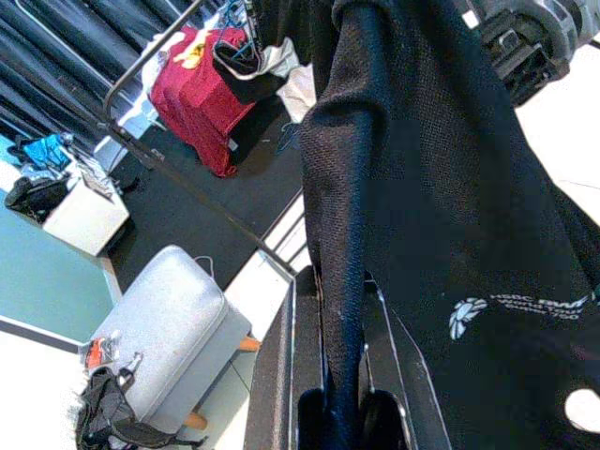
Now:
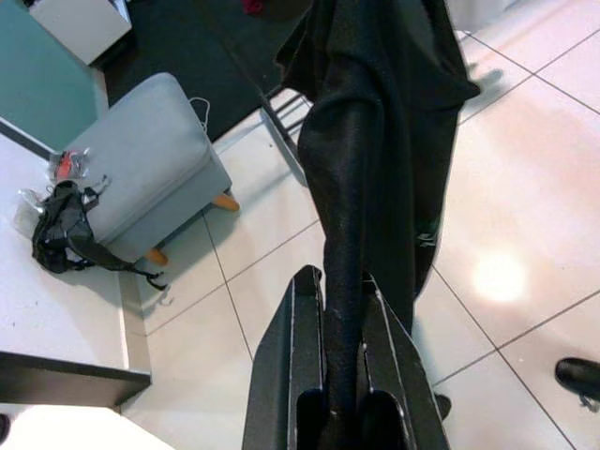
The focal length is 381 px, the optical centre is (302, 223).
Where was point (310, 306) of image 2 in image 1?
on the gripper
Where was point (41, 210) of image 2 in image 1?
[81, 404]
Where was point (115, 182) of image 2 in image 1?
[147, 355]
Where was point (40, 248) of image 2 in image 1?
[85, 445]
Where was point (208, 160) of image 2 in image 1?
[227, 310]
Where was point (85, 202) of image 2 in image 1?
[121, 383]
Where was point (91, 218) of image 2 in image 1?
[130, 398]
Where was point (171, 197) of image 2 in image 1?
[200, 355]
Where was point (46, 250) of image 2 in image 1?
[90, 446]
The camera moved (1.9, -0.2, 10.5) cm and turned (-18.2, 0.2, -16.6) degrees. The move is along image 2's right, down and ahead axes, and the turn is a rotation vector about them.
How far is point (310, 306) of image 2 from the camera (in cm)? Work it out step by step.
In image 1: it moves with the camera, so can't triangulate
Depth ≈ 8.4 cm
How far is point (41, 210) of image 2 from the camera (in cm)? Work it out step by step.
In image 1: (81, 404)
Lens distortion: small
Without the rotation = (81, 404) rotated by (18.2, -0.2, 16.6) degrees = (71, 209)
Shift in x = 71 - 41 = 30 px
Pixels from centre = 71 - 302 = -231 px
Depth = (focal length × move right - pixels from centre × move ahead) / shift = (381 × 1.9 - (-231) × 10.5) / 30 = (723.9 - (-2425.5)) / 30 = 3149.4 / 30 = 105.0 cm
